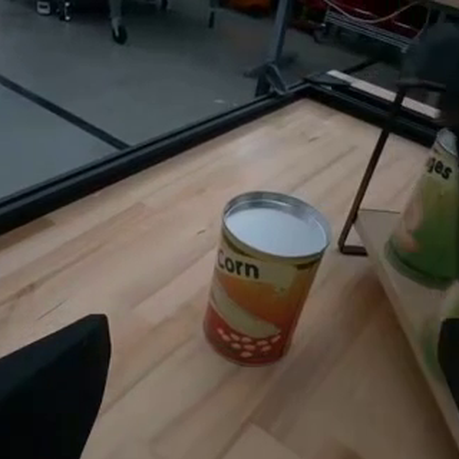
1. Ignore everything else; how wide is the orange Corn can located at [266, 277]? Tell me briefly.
Roughly 0.060 m.
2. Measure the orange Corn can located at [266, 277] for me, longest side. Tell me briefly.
Looks like 0.118 m.
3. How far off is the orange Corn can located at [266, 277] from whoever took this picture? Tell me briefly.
I'd say 0.271 m.
